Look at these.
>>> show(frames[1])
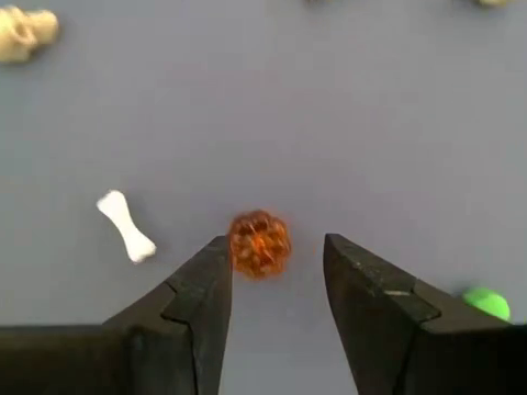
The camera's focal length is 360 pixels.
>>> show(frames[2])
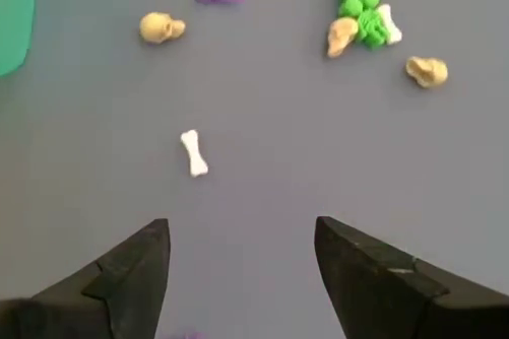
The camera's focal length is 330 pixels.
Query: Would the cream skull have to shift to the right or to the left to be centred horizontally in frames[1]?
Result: right
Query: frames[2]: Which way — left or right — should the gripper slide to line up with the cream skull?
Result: left
